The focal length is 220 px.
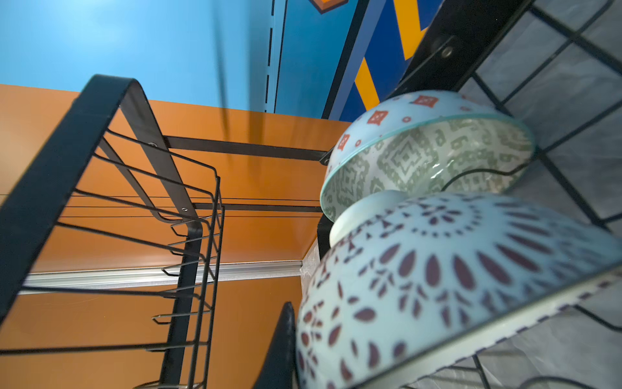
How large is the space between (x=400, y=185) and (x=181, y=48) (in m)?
0.251

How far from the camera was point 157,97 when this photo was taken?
0.857 feet

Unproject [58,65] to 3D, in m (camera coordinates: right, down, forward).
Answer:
(-0.251, -0.118, 0.223)

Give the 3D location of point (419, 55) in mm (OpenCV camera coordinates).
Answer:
(74, -79, 139)

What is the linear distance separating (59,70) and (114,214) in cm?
30.9

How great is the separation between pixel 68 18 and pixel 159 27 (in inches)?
2.90

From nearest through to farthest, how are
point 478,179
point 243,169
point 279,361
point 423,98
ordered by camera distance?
1. point 279,361
2. point 423,98
3. point 478,179
4. point 243,169

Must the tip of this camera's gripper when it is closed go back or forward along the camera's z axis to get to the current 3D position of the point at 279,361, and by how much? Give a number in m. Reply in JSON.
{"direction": "back", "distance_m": 0.032}

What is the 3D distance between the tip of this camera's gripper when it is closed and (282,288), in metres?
0.742

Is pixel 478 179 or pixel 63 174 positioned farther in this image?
pixel 478 179

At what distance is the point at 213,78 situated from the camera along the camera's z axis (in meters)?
0.251

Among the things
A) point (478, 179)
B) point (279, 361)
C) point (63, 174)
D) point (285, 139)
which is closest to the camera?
point (279, 361)

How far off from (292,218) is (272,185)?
0.149 meters

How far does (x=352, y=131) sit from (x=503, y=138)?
0.278ft

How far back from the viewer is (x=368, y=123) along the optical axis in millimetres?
115

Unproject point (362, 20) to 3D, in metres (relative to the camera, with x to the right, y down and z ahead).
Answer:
(0.060, -0.159, 0.219)

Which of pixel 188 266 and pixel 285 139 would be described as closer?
pixel 188 266

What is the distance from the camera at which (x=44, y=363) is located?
55.9cm

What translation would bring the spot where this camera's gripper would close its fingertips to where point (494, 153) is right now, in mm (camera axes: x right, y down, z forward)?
(117, -71, 38)

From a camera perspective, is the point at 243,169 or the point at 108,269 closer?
the point at 243,169

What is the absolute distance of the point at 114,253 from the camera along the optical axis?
0.591m

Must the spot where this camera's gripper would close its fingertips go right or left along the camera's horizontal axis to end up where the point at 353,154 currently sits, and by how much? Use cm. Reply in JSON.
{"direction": "right", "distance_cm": 2.6}

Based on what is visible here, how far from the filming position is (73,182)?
83mm

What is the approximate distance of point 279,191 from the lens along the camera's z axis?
45.0 cm

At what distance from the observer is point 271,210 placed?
50.5 centimetres

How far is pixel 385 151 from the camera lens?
0.176 meters

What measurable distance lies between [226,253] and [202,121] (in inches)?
19.34
